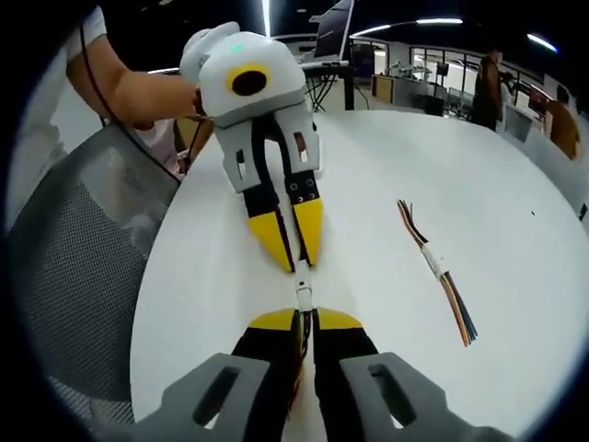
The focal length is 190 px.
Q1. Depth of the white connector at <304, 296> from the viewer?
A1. The white connector at <304, 296> lies at roughly 132 mm from the camera.

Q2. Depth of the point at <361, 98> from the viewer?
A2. The point at <361, 98> lies at roughly 3568 mm from the camera.

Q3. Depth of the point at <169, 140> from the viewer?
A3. The point at <169, 140> lies at roughly 598 mm from the camera.

